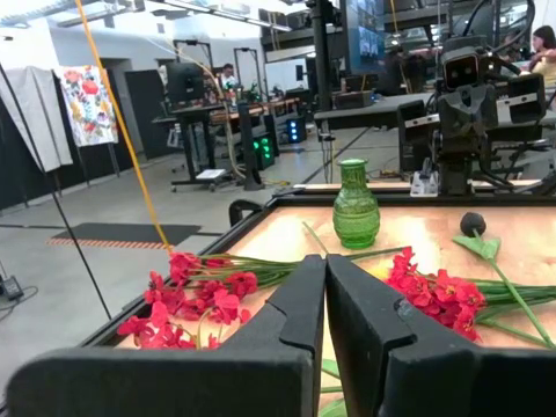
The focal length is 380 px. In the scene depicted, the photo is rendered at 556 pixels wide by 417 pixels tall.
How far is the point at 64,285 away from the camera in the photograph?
2577mm

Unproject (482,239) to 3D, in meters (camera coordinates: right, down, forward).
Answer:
(0.286, 0.043, 0.514)

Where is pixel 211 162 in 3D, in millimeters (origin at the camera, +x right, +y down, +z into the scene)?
(-850, -586, 4856)

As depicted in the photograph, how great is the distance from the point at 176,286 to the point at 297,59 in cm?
525.5

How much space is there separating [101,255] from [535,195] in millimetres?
2948

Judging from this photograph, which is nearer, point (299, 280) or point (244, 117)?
point (299, 280)

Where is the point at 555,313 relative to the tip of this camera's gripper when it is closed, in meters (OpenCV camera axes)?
(0.255, 0.081, 0.241)

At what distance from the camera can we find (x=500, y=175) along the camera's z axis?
0.777m

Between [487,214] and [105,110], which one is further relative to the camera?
[105,110]

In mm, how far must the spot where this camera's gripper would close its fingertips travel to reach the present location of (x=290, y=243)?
490

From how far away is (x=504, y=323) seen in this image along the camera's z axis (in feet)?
1.142

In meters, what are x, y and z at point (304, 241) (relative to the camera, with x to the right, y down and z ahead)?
(0.042, 0.053, 0.600)

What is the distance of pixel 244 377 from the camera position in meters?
0.035

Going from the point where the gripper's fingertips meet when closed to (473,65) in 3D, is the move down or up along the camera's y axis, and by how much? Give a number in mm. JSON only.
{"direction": "up", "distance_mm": 218}

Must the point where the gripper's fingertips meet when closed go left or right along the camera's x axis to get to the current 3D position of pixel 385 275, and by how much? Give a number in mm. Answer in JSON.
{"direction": "right", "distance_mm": 121}

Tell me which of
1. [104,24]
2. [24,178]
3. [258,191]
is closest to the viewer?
[258,191]

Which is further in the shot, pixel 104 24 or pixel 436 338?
pixel 104 24

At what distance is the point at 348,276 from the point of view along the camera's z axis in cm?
8.8

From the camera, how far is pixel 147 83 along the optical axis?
18.749 feet

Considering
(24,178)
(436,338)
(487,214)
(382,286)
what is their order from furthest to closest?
(24,178)
(487,214)
(382,286)
(436,338)

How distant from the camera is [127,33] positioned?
5613 millimetres

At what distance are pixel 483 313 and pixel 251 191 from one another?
3590 millimetres

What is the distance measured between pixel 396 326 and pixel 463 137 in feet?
2.177

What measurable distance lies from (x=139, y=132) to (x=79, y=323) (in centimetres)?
421.1

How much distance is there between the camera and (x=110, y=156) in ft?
18.636

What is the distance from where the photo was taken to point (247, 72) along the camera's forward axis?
536.7 centimetres

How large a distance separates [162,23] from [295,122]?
2.542m
